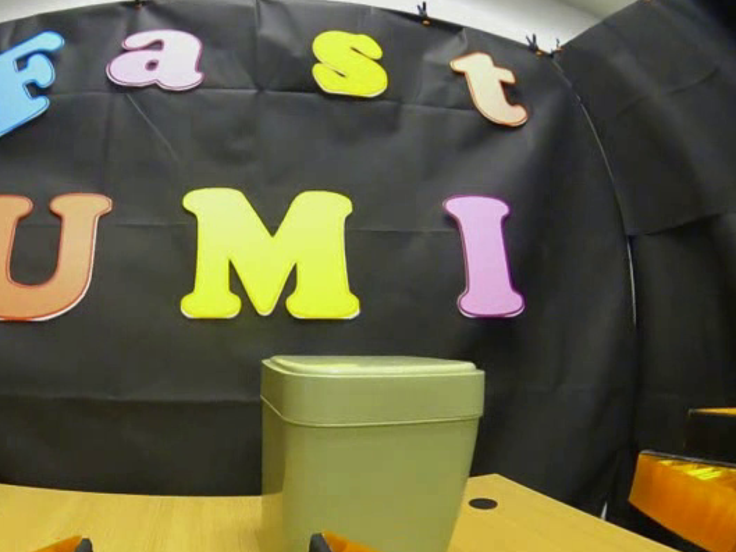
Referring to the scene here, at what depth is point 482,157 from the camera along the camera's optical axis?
1.023 metres

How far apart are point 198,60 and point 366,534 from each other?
3.465 ft

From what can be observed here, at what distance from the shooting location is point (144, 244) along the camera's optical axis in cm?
72.6

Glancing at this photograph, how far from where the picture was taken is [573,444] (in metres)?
0.840

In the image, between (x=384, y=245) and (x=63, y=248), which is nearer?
(x=63, y=248)

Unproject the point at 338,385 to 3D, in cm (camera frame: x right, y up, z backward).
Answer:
(-1.9, -8.9, -31.3)

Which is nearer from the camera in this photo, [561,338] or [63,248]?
[63,248]

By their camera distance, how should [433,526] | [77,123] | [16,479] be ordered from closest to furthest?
1. [433,526]
2. [16,479]
3. [77,123]

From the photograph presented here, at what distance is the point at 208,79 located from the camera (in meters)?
0.872

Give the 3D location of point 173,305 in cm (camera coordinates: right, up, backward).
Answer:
(-33.6, -5.2, -71.7)

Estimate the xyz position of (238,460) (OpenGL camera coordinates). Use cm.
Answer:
(-20.6, -35.5, -66.7)

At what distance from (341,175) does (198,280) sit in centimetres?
39.3

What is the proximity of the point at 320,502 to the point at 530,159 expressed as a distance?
0.991 m

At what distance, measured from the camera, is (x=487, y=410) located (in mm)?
871

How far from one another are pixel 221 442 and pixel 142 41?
102.4cm

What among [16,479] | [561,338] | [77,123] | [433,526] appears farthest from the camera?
[561,338]

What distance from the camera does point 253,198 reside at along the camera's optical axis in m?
0.836

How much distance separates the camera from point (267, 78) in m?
0.925

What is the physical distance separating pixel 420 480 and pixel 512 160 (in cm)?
90.9

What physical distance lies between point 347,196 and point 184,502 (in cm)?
71.2

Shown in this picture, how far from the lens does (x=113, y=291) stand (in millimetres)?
676

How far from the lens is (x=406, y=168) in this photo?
979mm

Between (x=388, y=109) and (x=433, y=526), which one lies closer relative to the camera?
(x=433, y=526)
